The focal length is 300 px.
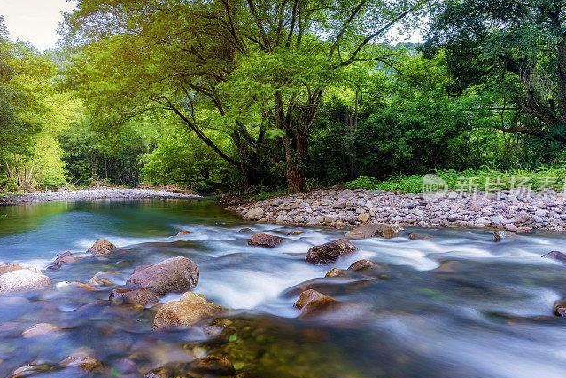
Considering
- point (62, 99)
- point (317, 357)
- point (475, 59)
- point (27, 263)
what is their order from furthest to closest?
point (62, 99) > point (475, 59) > point (27, 263) > point (317, 357)

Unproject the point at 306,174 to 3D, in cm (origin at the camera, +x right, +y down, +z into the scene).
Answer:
(106, -68, 1395)

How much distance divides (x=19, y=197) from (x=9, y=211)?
879cm

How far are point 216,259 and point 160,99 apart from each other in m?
10.5

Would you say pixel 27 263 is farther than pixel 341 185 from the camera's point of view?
No

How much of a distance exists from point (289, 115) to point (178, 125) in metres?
6.93

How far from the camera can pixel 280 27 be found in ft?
37.0

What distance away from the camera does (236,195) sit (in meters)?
17.0

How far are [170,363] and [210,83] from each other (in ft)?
46.0

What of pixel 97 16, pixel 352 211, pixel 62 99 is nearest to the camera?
pixel 352 211

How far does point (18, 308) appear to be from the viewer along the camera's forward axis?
2.61 meters

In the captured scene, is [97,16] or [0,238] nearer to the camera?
[0,238]

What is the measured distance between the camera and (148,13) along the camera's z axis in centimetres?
1019

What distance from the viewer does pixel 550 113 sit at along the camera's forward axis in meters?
12.6

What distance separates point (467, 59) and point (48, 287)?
1601cm

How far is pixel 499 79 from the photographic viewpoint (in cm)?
1344

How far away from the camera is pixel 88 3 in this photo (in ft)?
31.6

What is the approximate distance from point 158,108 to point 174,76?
2262mm

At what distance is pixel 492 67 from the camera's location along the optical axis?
1327 centimetres

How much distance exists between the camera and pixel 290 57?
344 inches

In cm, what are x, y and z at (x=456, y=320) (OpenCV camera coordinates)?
(154, 117, 279)

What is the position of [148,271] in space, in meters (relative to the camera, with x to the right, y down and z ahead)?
(-1.59, 0.97, 3.43)

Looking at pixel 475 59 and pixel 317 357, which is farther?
pixel 475 59
